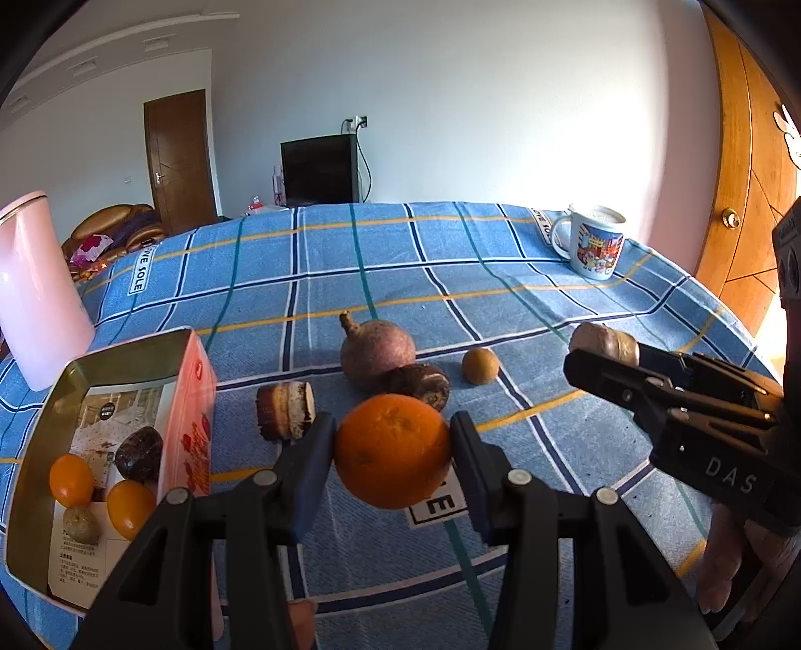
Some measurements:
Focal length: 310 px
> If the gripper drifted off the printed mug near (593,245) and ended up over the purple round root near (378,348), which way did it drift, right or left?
left
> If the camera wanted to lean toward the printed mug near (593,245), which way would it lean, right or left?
right
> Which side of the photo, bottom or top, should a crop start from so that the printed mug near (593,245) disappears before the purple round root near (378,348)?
top
